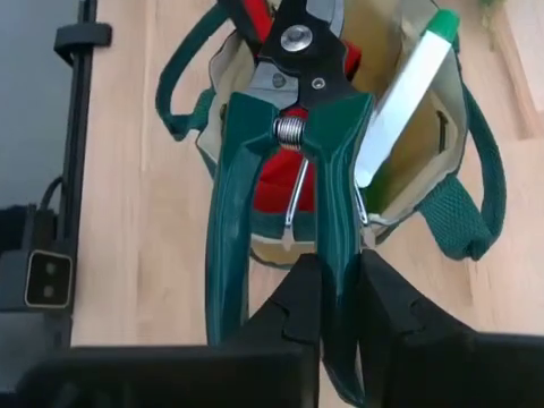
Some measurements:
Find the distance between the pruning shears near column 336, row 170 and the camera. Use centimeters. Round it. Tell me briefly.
It's roughly 11 centimetres from the lens.
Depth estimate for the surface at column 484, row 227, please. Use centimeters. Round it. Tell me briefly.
Estimated at 17 centimetres.
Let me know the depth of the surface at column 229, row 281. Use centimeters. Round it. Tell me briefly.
It's roughly 11 centimetres from the lens.
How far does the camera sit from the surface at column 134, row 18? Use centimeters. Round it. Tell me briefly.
Maybe 41 centimetres.
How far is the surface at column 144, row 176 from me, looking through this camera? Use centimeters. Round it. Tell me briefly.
Maybe 35 centimetres.
